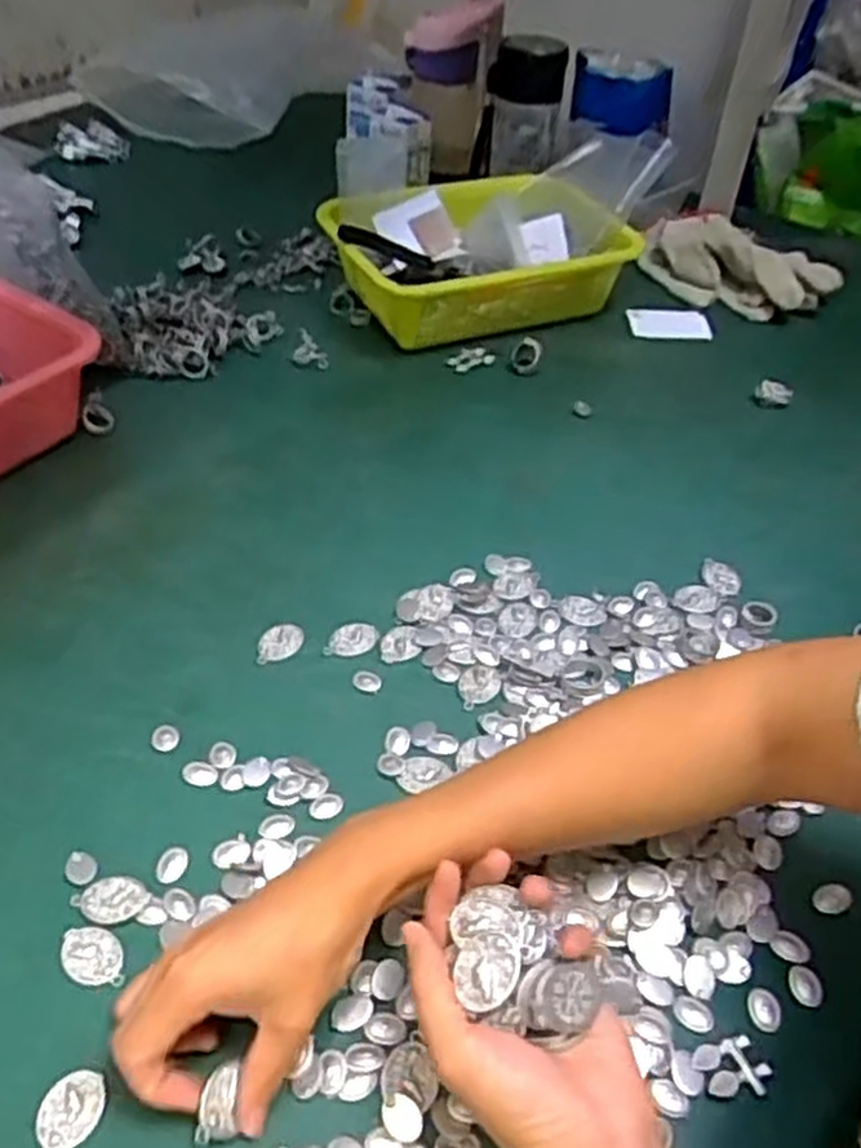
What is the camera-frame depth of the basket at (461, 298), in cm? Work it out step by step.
Opposite edges: (343, 277), (642, 237)
True size parallel to the image plane ~ 28.4 cm
Size in the image = sqrt((642 - 343)**2 + (277 - 237)**2) = 302 px
Focal length ~ 940 px
Depth = focal length * true size / size in the image = 940 * 28.4 / 302 = 88.4 cm
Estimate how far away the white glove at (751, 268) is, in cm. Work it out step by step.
Opposite edges: (647, 233), (816, 311)
True size parallel to the image plane ~ 18.7 cm
Size in the image = sqrt((816 - 647)**2 + (311 - 233)**2) = 186 px
Depth = focal length * true size / size in the image = 940 * 18.7 / 186 = 94.5 cm
